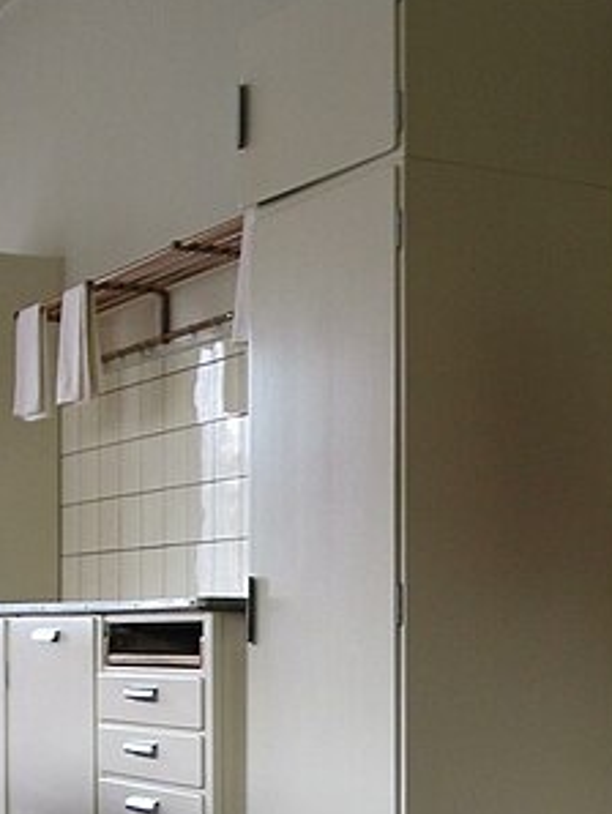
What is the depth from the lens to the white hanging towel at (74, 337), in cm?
544.5
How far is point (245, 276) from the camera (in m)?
4.457
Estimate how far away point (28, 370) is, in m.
5.781
